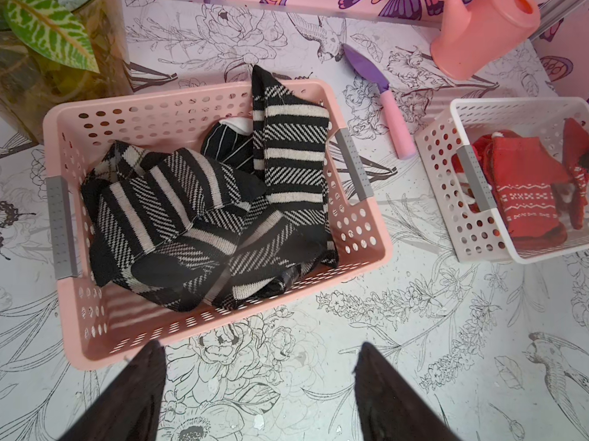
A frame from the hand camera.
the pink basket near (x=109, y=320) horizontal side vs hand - left
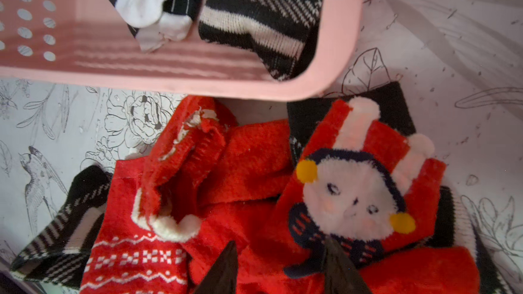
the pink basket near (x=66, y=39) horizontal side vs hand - left
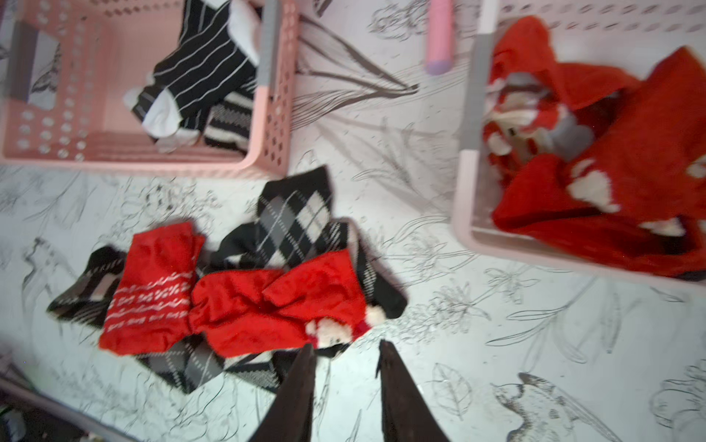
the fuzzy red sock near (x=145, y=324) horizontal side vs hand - left
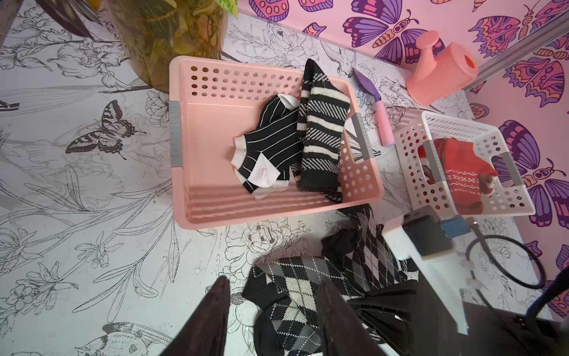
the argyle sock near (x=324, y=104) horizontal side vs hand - right
